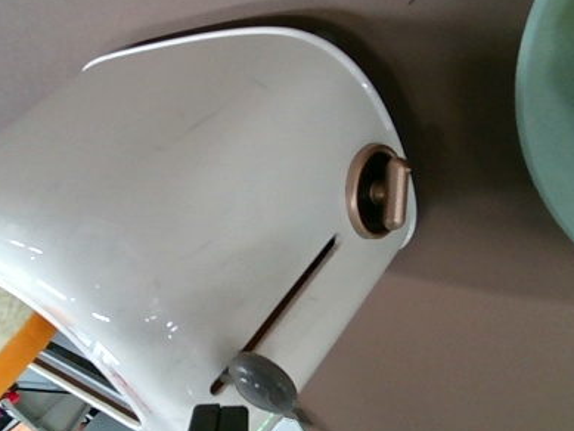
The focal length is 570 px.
Operator: Could you estimate how far the round bronze knob near <378, 189> is from the camera? In centimetres, please. Number only.
Robot: 23.7
Operator: Find the depth of the toaster near <183, 214>. In centimetres, please. Number only.
Robot: 18.5
Operator: distance from camera to the grey lever button near <264, 384>? In centimetres, please. Number only.
Robot: 17.2
Operator: More than 10 cm between the camera and the spot at pixel <12, 157>? Return a boolean.
Robot: True
Operator: Is it the case that the spot at pixel <419, 387> is closer to the camera than the spot at pixel <267, 101>? Return a boolean.
Robot: False
